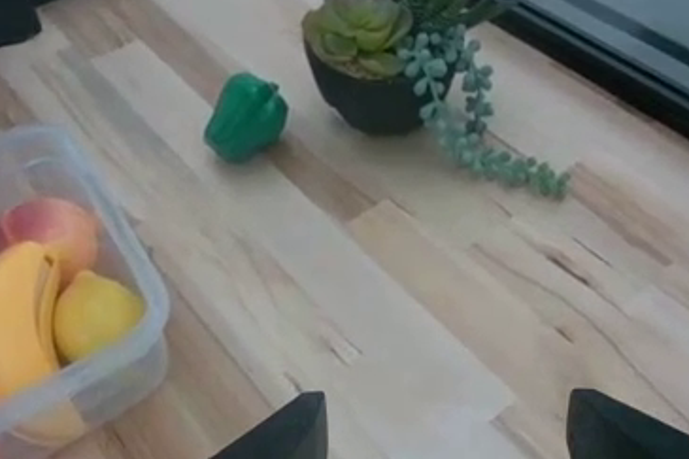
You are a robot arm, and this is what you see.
Query: How much space is there between your fingertips and the banana?
A. 0.24 metres B. 0.05 metres C. 0.08 metres D. 0.14 metres
Result: A
Query: Q: in the gripper's frame, how should the end effector translate to align with the dark green vegetable located at (x=248, y=121)?
A. right by 0.10 metres; up by 0.03 metres B. left by 0.10 metres; down by 0.03 metres C. left by 0.10 metres; up by 0.03 metres D. right by 0.10 metres; down by 0.03 metres
Result: C
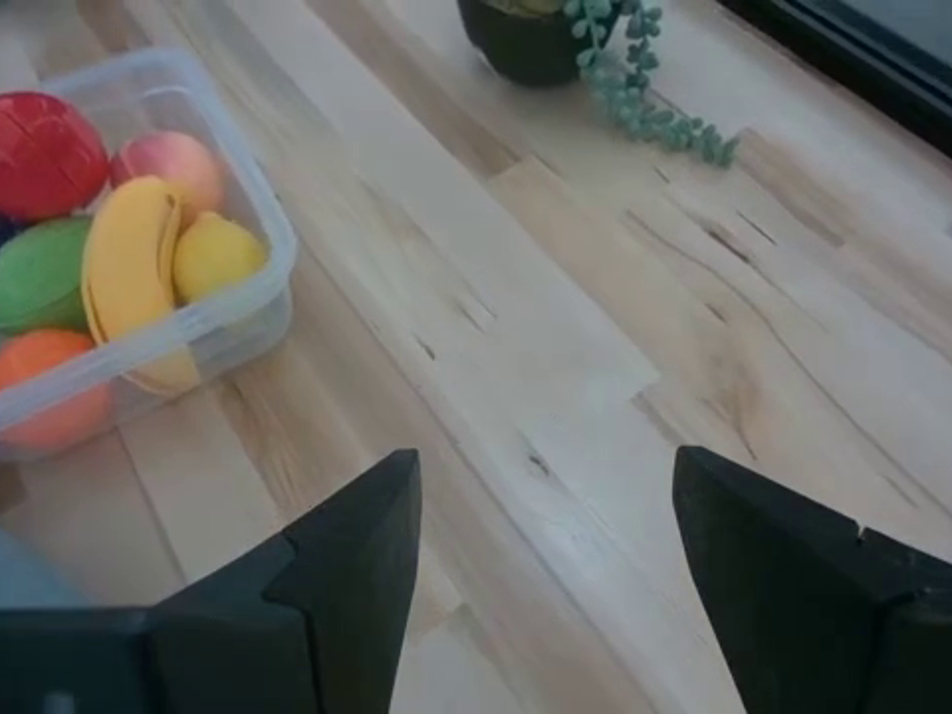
Query: How much space is there between your fingertips and the banana?
A. 0.23 metres B. 0.16 metres
Result: A
Query: Q: in the gripper's frame, how should the end effector translate to align with the trailing sprig?
A. left by 0.08 metres; up by 0.05 metres B. right by 0.08 metres; up by 0.05 metres C. right by 0.08 metres; down by 0.05 metres D. left by 0.08 metres; down by 0.05 metres
Result: B
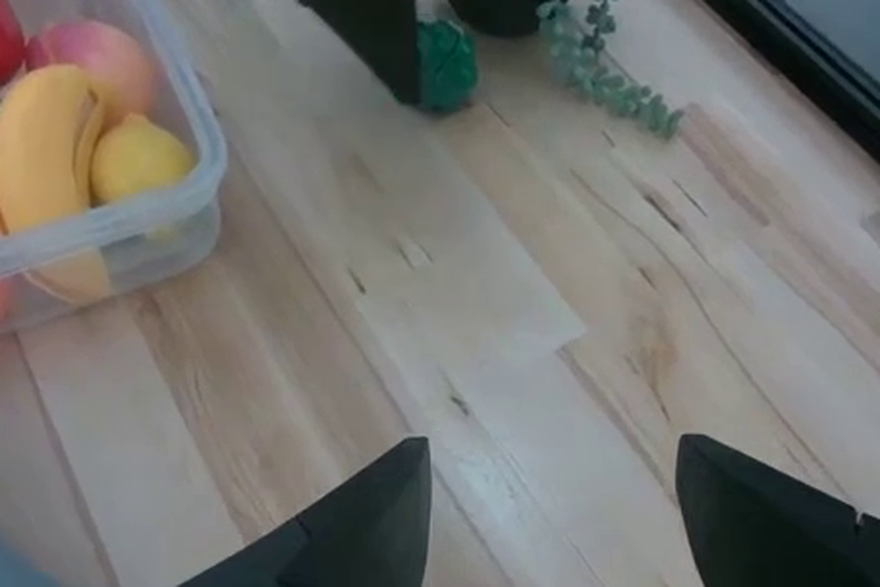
Query: How much space is there between your fingertips and the banana?
A. 0.80 metres B. 0.14 metres C. 0.25 metres D. 0.45 metres
Result: C
Query: Q: in the gripper's frame, how should the end effector translate to align with the trailing sprig located at (x=581, y=70)?
A. left by 0.04 metres; up by 0.08 metres B. left by 0.04 metres; down by 0.08 metres C. right by 0.04 metres; up by 0.08 metres D. right by 0.04 metres; down by 0.08 metres
Result: C
